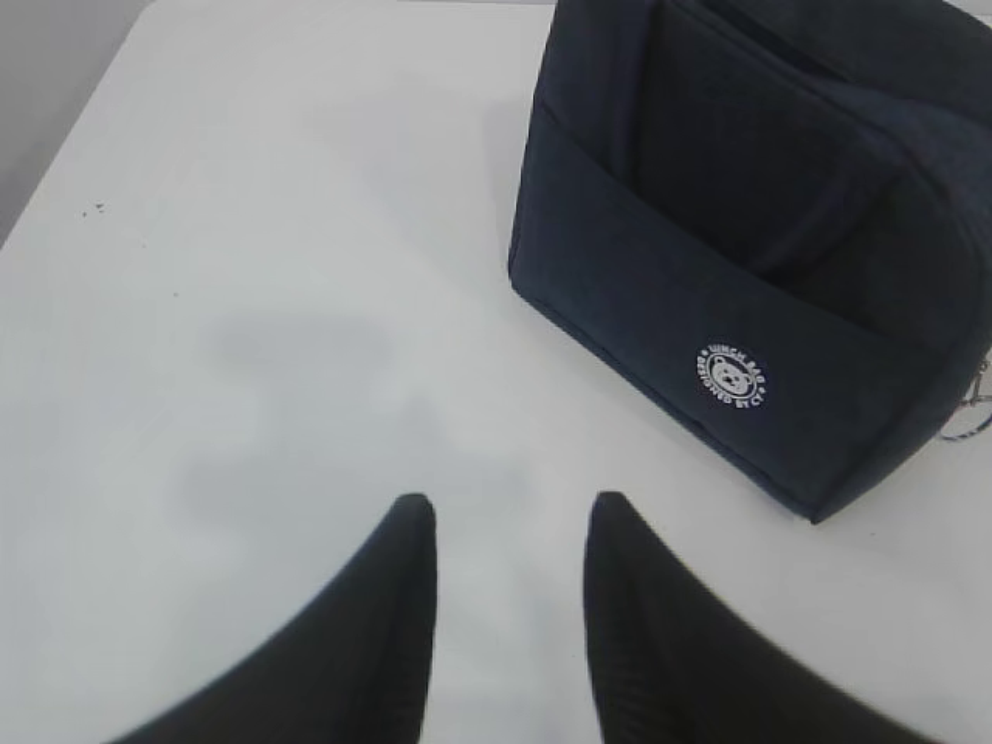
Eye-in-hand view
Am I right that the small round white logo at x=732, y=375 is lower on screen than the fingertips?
No.
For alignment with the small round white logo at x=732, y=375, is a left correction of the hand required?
No.
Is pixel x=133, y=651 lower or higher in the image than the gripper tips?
Lower.
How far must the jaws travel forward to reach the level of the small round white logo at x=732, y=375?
~20.4 centimetres.
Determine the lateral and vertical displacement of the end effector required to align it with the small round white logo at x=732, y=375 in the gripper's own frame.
9.8 centimetres to the right, 5.4 centimetres down.
